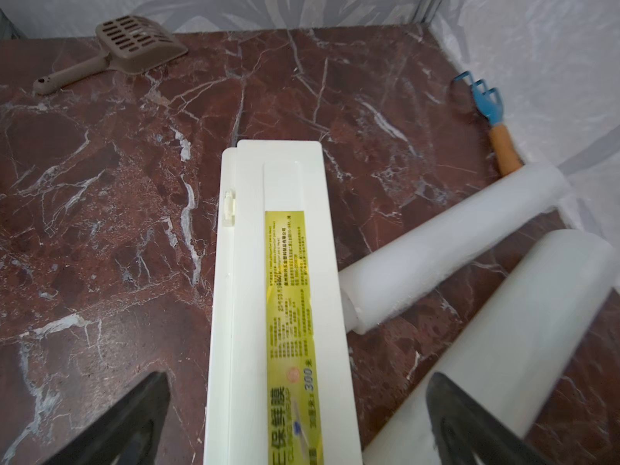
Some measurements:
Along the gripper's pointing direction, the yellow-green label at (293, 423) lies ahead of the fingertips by 1 in.
